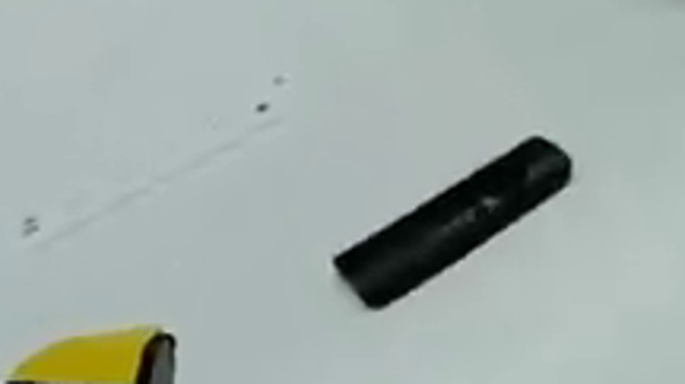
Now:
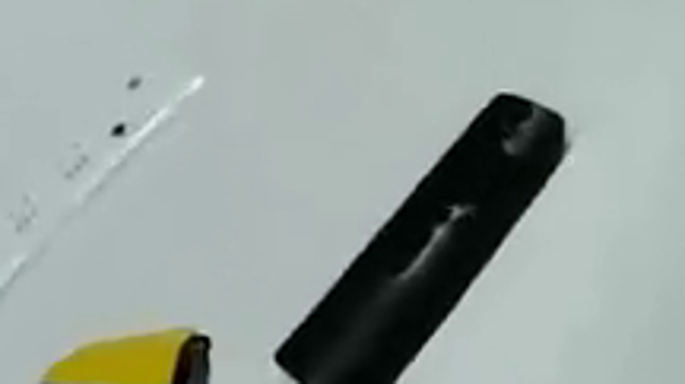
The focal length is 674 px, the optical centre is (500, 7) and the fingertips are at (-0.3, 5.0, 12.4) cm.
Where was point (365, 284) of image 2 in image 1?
[409, 232]
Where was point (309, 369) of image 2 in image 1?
[356, 272]
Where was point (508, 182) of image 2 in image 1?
[521, 194]
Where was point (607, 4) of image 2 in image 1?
[637, 95]
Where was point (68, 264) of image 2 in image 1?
[163, 208]
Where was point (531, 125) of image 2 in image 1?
[549, 161]
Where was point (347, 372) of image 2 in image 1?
[380, 281]
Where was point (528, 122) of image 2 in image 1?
[547, 159]
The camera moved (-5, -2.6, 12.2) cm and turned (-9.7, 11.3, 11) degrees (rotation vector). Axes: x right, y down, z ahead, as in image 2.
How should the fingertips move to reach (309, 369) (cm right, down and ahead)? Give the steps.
Match in image 1: (356, 272)
Lens distortion: too large to triangulate
Depth ≈ 20.7 cm
Right of the camera ≈ -6.8 cm
Down from the camera ≈ 12.8 cm
From the fingertips = (right, down, depth) - fingertips = (-6.8, 12.8, 20.7) - (-0.3, 5.0, 12.4) = (-6.5, 7.8, 8.3) cm
Would closing now pinch that exact spot? no
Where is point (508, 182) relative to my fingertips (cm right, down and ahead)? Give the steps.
Match in image 1: (521, 194)
Lens distortion: small
With the camera's turn undone = (521, 194) rotated by (9.7, -11.3, -11) degrees = (413, 82)
Shift in y = 82 - 182 = -100 px
Pixels from centre = 82 - 7 = 75 px
Depth = (focal length * move down - pixels from centre * move ahead) / shift = (674 * (-2.6) - 75 * 12.2) / (-100) = (-1752.4 - 915) / (-100) = -2667.4 / (-100) = 26.7 cm
Right of the camera ≈ 0.3 cm
Down from the camera ≈ 7.1 cm
From the fingertips = (right, down, depth) - fingertips = (0.3, 7.1, 26.7) - (-0.3, 5.0, 12.4) = (0.6, 2.1, 14.3) cm
Would closing now pinch that exact spot? no
